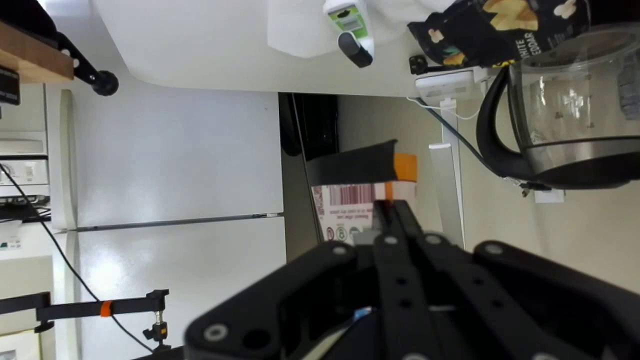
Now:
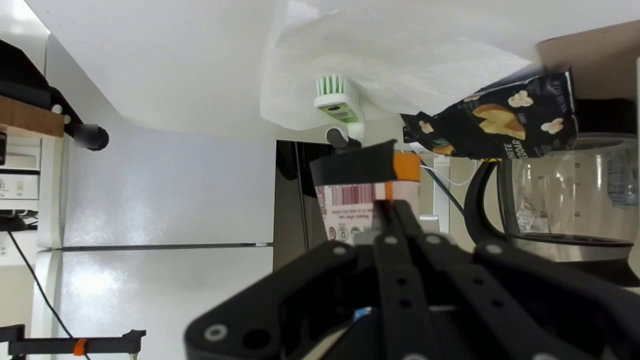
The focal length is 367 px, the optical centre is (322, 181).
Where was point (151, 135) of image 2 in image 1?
[154, 112]
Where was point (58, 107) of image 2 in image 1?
[66, 51]
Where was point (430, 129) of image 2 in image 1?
[440, 36]
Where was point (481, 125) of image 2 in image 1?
[492, 22]
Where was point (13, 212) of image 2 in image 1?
[24, 198]
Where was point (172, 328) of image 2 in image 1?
[192, 301]
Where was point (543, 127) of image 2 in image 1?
[556, 11]
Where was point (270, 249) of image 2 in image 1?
[281, 219]
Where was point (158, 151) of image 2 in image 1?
[162, 127]
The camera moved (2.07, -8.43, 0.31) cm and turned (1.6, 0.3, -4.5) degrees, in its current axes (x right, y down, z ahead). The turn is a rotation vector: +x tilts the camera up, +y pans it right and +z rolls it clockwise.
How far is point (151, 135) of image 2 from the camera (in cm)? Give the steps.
In image 1: (154, 112)
Lens distortion: small
Without the rotation = (154, 112) rotated by (-1.6, -0.3, 4.5) degrees = (158, 109)
Parallax in y = 109 − 135 = -26 px
Pixels from centre = 109 − 181 = -72 px
Depth = (focal length × move down − pixels from centre × move ahead) / parallax = (367 × (-8.43) − (-72) × 0.31) / (-26) = (-3093.81 − (-22.32)) / (-26) = -3071.49 / (-26) = 118.1 cm
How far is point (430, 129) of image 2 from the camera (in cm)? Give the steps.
In image 1: (440, 36)
Lens distortion: small
Without the rotation = (440, 36) rotated by (-1.6, -0.3, 4.5) degrees = (447, 57)
Parallax in y = 57 − 129 = -72 px
Pixels from centre = 57 − 181 = -124 px
Depth = (focal length × move down − pixels from centre × move ahead) / parallax = (367 × (-8.43) − (-124) × 0.31) / (-72) = (-3093.81 − (-38.44)) / (-72) = -3055.37 / (-72) = 42.4 cm
